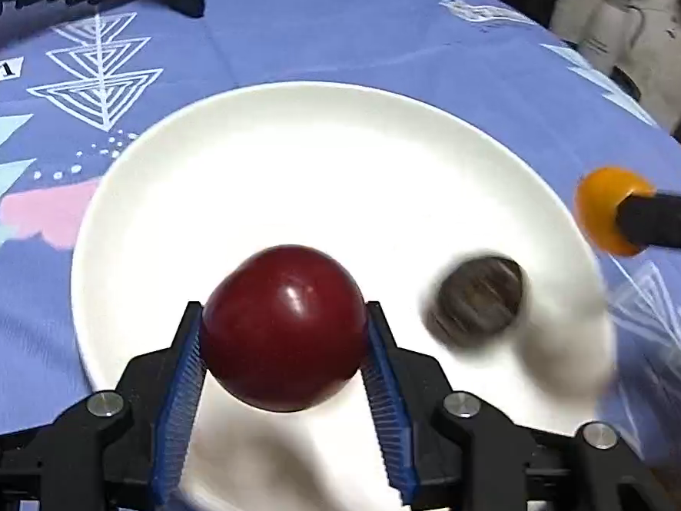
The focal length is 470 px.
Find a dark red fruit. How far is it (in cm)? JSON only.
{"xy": [281, 340], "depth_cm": 9.4}
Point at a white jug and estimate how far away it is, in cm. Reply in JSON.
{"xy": [610, 34], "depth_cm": 112.6}
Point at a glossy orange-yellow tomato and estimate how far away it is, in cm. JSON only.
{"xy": [602, 190], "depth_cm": 15.5}
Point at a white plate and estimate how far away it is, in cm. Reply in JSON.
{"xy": [371, 177], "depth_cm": 27.8}
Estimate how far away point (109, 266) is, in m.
0.191
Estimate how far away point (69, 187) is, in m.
0.256
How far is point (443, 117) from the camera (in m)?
0.286
